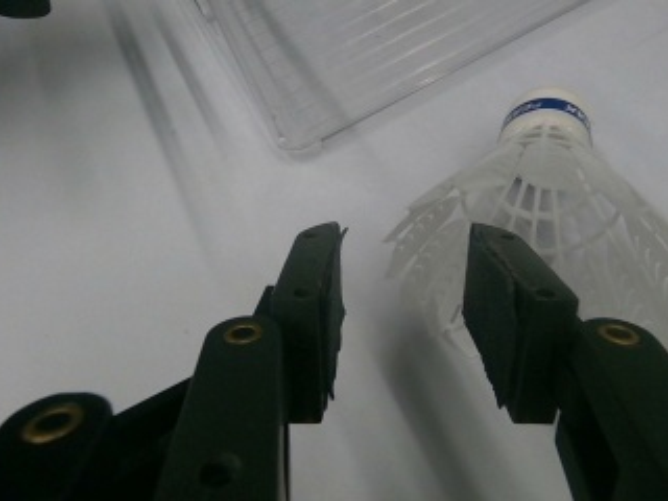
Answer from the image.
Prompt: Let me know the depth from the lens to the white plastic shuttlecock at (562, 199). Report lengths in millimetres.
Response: It's roughly 113 mm from the lens.

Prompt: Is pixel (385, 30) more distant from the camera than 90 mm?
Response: yes

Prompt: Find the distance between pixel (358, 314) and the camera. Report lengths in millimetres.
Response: Around 136 mm.

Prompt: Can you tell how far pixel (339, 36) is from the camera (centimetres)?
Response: 19.3 cm from the camera.

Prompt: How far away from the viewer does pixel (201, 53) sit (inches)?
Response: The depth is 8.2 in.

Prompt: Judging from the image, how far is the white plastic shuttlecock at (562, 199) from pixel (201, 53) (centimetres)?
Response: approx 17.1 cm

